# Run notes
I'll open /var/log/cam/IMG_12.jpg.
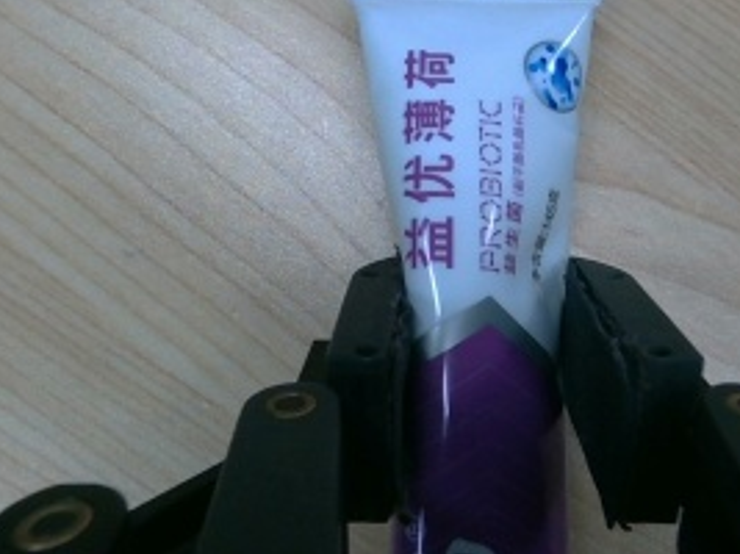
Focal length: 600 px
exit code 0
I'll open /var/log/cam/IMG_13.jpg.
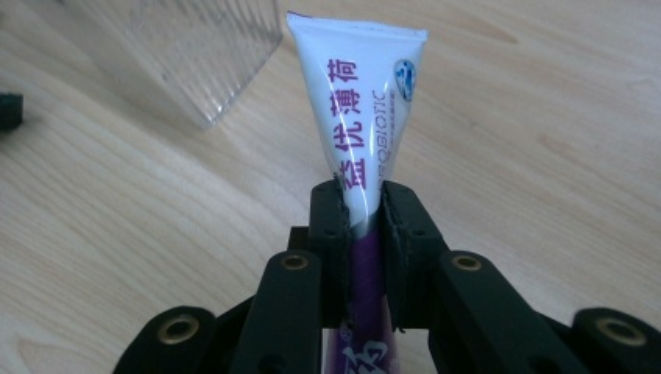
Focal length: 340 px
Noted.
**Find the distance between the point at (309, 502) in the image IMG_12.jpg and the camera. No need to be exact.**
From the lens, the point at (309, 502) in the image IMG_12.jpg is about 5 cm away.

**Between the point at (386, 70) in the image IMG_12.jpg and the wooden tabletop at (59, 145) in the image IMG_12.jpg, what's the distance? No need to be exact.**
The point at (386, 70) in the image IMG_12.jpg and the wooden tabletop at (59, 145) in the image IMG_12.jpg are 7 cm apart.

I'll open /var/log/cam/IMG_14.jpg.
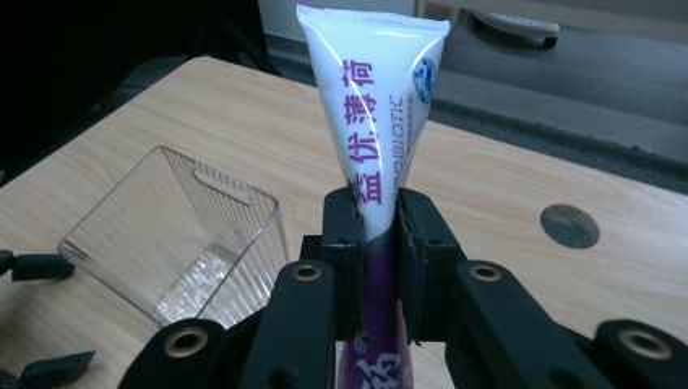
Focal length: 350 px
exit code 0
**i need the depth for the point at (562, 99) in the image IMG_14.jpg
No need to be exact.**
The point at (562, 99) in the image IMG_14.jpg appears at a camera distance of 135 cm.

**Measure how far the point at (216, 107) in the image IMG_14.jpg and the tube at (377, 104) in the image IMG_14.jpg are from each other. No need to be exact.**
The real-world distance between the point at (216, 107) in the image IMG_14.jpg and the tube at (377, 104) in the image IMG_14.jpg is approximately 42 cm.

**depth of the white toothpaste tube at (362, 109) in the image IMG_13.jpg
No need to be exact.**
The camera is separated from the white toothpaste tube at (362, 109) in the image IMG_13.jpg by 9 cm.

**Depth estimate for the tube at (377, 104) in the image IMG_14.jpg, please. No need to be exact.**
The camera is separated from the tube at (377, 104) in the image IMG_14.jpg by 9 cm.

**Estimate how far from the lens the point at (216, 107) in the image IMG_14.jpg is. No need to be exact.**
Looking through the camera, the point at (216, 107) in the image IMG_14.jpg is about 46 cm away.

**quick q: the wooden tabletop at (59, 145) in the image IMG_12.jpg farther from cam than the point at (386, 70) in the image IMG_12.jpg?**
yes

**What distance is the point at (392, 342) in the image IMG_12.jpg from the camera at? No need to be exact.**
In camera coordinates, the point at (392, 342) in the image IMG_12.jpg has a depth of 7 cm.

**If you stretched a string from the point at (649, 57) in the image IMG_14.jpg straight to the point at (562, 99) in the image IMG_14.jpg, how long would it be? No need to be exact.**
The distance separating the point at (649, 57) in the image IMG_14.jpg and the point at (562, 99) in the image IMG_14.jpg is roughly 53 cm.

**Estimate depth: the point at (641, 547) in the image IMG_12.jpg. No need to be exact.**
From where the picture was taken, the point at (641, 547) in the image IMG_12.jpg is about 10 cm away.

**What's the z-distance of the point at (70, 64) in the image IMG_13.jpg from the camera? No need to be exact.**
Looking through the camera, the point at (70, 64) in the image IMG_13.jpg is about 22 cm away.

